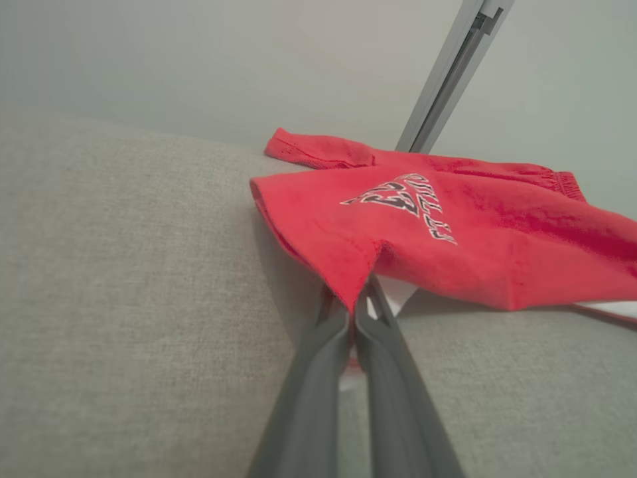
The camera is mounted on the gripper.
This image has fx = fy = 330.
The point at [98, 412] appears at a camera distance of 0.093 meters.
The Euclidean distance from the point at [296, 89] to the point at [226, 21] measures 0.114 meters.
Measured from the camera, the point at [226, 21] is 0.412 meters away.
